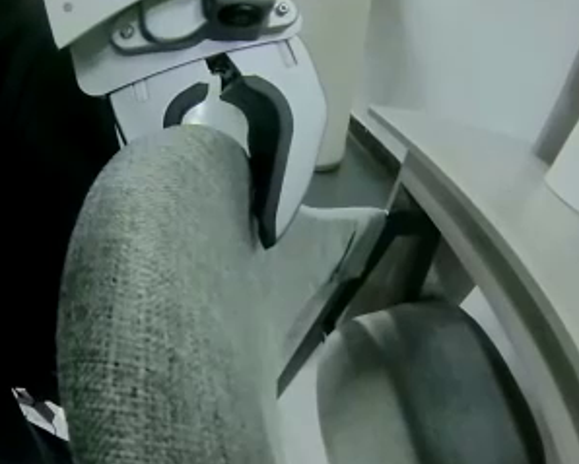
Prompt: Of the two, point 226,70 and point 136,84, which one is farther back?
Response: point 226,70

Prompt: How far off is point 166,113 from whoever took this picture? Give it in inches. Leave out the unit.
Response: 6

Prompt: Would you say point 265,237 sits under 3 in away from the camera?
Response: no

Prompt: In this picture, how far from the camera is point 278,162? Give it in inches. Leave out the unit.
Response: 7

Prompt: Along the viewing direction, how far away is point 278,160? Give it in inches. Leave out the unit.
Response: 7

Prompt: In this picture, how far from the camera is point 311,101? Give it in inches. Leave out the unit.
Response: 6

